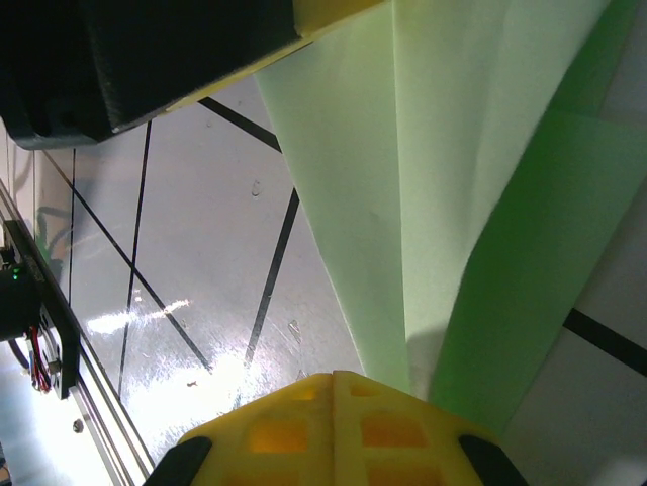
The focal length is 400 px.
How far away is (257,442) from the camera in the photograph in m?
0.071

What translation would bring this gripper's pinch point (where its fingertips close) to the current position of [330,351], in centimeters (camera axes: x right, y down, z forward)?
(0.0, -0.4, 2.5)

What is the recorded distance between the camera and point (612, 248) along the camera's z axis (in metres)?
0.067

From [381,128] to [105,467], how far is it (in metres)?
0.326

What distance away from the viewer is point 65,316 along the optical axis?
31.9 centimetres

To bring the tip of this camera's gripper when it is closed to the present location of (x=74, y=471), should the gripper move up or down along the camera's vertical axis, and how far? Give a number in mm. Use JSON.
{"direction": "down", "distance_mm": 172}

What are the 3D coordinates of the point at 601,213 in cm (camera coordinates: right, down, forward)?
(4.8, -0.6, 6.8)

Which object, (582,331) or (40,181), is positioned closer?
(582,331)

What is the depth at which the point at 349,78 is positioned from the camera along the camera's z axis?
0.330 feet

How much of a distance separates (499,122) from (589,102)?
0.015m

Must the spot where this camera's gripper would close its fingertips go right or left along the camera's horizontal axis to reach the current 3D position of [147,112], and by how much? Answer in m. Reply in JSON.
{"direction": "left", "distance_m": 0.031}

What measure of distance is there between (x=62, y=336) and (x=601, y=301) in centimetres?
34.7

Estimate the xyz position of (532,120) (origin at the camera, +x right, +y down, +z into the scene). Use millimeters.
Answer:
(39, -23, 73)

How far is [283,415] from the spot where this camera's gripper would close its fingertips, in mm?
24

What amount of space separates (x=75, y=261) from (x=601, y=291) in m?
0.314

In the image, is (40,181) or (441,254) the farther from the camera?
(40,181)

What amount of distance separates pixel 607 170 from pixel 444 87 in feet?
0.115

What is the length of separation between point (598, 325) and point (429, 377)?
38mm

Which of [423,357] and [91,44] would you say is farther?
[423,357]

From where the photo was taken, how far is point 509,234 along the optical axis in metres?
0.078

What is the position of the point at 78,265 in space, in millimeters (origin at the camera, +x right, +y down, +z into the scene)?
(-174, 13, 281)

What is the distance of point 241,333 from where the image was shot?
0.488 ft

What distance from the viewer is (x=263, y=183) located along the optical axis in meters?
0.129

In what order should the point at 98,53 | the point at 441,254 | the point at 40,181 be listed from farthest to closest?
the point at 40,181
the point at 441,254
the point at 98,53

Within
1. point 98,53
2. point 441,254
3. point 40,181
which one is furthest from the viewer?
point 40,181

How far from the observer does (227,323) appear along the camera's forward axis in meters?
0.154

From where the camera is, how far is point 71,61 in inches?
2.69
